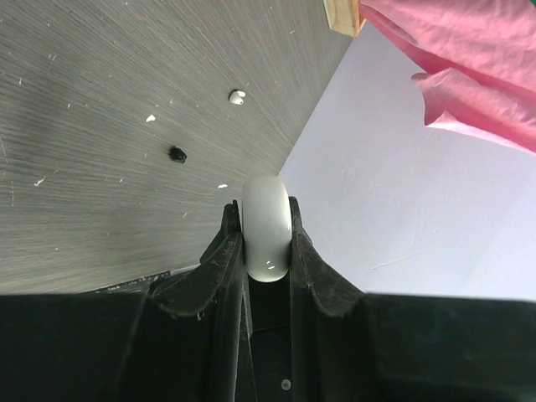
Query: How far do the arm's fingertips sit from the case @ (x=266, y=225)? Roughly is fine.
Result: 2 centimeters.
